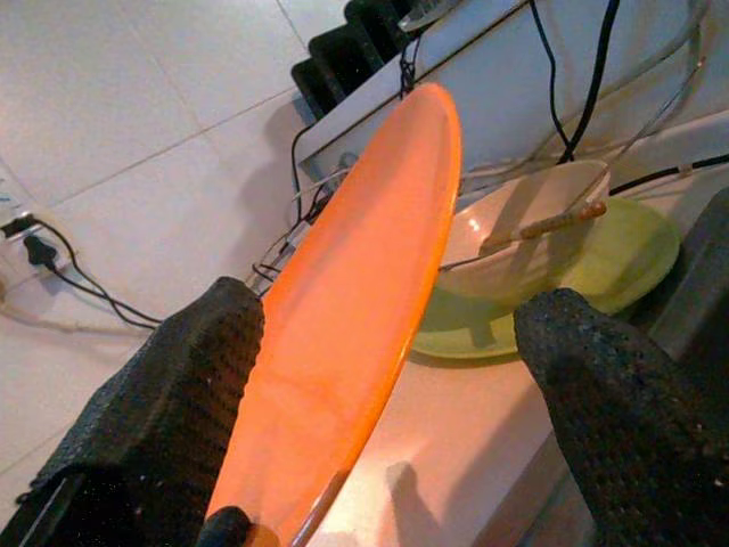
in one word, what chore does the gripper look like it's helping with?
dishes
Depth of the pale bowl @ (538, 197) from the viewer?
Approximately 369 mm.
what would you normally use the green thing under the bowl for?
it's a plate, normally used for serving or eating food.
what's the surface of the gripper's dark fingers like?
they're covered in a bumpy, grid-like texture.
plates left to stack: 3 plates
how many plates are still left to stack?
3 plates
i need the depth for the spot at (287, 178)
Approximately 834 mm.
